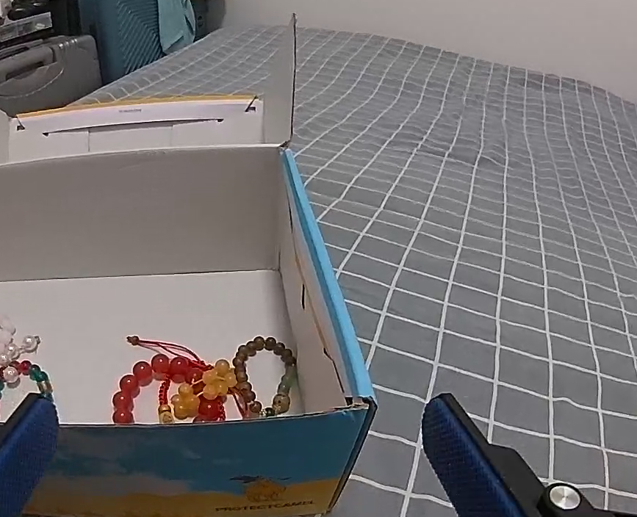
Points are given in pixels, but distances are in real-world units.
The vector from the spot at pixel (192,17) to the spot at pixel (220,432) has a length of 134.0 cm.
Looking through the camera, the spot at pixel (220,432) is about 15.7 cm away.
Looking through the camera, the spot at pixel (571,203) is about 61.8 cm away.
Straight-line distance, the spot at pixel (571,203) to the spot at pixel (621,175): 26.8 cm.
